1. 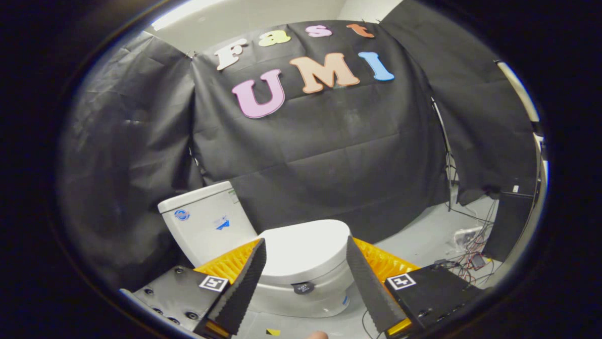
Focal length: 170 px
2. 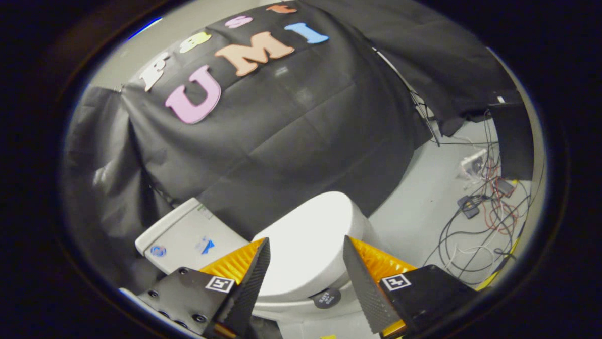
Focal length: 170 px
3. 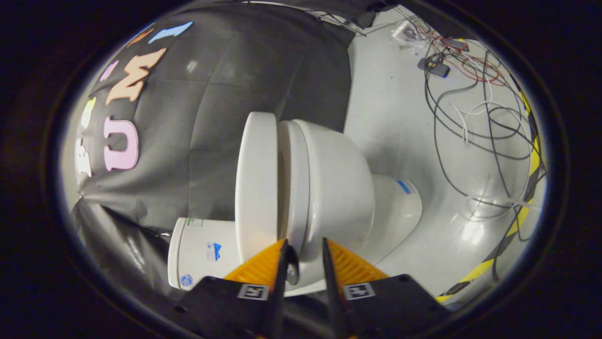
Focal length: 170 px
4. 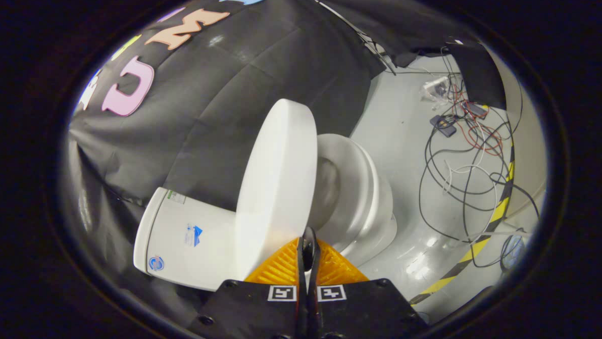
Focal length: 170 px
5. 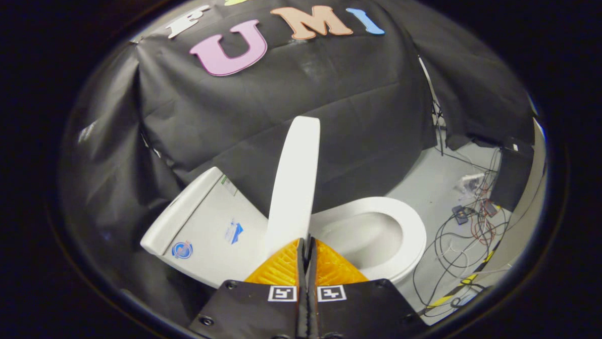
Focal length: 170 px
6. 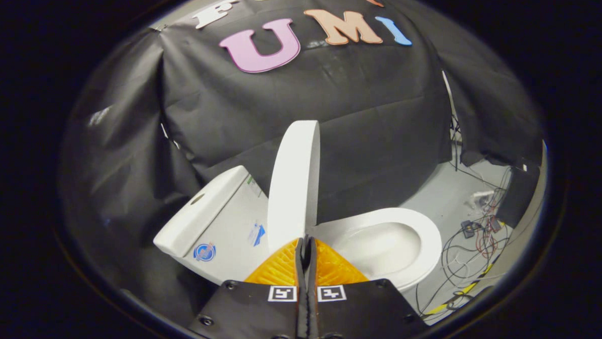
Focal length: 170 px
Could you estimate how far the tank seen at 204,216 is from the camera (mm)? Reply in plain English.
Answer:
The camera is 265mm from the tank seen at 204,216.
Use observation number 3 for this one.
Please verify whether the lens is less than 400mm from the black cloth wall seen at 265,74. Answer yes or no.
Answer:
No.
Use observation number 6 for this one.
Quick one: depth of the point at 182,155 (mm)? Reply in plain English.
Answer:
I'd say 512mm.
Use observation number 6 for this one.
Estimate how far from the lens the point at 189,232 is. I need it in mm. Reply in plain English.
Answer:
218mm.
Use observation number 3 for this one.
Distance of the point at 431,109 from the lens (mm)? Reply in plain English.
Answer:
354mm or so.
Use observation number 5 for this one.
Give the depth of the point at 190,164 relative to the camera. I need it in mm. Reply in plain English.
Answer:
About 583mm from the camera.
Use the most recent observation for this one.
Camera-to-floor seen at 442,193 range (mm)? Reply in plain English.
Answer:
It's about 747mm away.
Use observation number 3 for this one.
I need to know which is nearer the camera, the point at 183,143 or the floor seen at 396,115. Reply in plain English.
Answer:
Closer: the floor seen at 396,115
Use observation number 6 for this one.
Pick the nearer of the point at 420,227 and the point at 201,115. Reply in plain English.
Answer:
the point at 420,227
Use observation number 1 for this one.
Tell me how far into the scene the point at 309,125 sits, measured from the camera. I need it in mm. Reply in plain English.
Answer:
Its depth is about 815mm.
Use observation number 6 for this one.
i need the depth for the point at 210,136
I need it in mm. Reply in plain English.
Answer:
Around 584mm.
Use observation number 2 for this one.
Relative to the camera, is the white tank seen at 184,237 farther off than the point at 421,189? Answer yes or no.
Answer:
No.
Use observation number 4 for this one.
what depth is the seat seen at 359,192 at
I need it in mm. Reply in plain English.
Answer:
Approximately 228mm.
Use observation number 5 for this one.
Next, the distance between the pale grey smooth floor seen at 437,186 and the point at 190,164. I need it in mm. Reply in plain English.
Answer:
About 1271mm, straight-line.
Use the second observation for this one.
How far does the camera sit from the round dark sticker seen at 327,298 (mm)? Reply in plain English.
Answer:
The round dark sticker seen at 327,298 sits about 153mm away.
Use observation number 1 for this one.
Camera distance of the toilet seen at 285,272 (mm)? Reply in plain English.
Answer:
That's 259mm.
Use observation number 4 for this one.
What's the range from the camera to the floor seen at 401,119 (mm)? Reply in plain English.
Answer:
The floor seen at 401,119 sits about 644mm away.
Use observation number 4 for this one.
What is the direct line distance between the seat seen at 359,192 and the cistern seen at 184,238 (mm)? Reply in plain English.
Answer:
Approximately 443mm.
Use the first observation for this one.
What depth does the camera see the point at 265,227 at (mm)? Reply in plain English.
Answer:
About 882mm from the camera.
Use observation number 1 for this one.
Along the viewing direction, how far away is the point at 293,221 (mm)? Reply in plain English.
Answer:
865mm.
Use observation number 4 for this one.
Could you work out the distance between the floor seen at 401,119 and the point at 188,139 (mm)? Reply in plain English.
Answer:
939mm or so.
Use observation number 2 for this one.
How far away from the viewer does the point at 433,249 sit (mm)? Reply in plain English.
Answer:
Its depth is about 377mm.
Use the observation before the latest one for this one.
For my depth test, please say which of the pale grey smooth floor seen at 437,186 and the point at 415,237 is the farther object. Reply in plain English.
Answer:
That's the pale grey smooth floor seen at 437,186.
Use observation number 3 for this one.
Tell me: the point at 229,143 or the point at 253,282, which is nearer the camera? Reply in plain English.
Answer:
The point at 253,282 is closer.
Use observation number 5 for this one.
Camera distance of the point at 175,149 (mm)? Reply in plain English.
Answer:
It's roughly 536mm from the lens.
